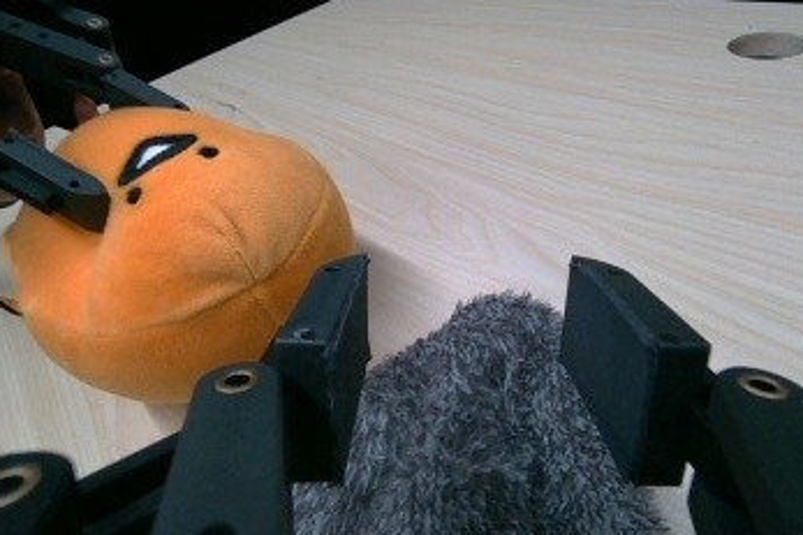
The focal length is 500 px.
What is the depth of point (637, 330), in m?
0.074
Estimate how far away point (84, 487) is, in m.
0.061
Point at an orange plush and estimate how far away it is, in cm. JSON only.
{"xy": [158, 297], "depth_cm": 15.8}
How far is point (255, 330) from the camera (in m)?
0.171
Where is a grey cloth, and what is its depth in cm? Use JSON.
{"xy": [482, 459], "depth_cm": 12.9}
